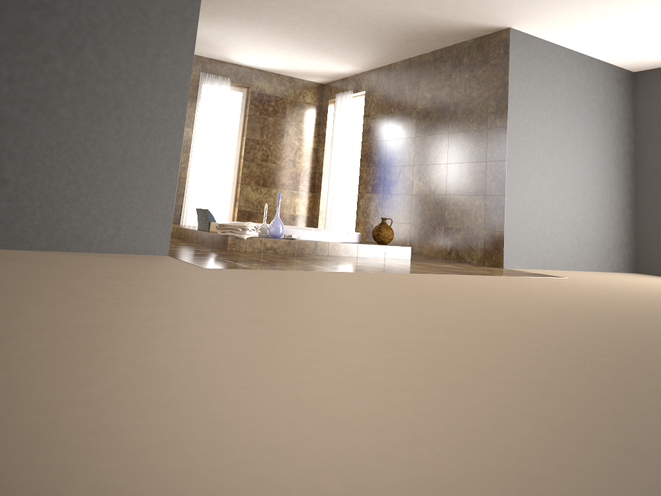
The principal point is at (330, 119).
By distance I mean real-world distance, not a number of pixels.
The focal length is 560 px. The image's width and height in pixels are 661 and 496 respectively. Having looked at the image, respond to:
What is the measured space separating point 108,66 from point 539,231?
451 centimetres

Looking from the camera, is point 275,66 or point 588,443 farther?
point 275,66

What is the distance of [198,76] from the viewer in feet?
26.4

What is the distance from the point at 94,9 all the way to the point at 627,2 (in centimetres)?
451

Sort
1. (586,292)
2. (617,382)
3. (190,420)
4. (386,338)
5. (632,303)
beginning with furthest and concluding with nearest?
(586,292) → (632,303) → (386,338) → (617,382) → (190,420)

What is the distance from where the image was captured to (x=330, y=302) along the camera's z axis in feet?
7.58

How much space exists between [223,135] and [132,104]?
4368 mm

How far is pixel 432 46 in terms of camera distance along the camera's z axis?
22.3ft

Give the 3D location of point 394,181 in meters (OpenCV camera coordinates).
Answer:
(0.82, 0.79, 7.20)

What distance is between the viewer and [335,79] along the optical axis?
8782mm

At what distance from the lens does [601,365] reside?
5.11 feet

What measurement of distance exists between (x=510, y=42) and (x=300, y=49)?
2724 millimetres

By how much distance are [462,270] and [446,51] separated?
291cm

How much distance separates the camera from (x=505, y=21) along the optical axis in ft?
19.0

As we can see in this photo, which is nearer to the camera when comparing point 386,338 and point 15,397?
point 15,397

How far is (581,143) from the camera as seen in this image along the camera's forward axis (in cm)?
639

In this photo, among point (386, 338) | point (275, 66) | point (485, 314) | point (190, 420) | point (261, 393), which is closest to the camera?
point (190, 420)

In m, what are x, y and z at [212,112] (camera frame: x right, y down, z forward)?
(-1.71, -0.11, 8.07)

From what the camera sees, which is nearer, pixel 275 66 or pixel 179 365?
pixel 179 365

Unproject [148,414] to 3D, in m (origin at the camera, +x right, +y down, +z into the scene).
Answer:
(-0.30, 0.49, 0.92)

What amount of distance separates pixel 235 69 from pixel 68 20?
4.74m

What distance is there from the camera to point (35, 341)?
131 centimetres

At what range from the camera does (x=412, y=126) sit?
7.07 meters
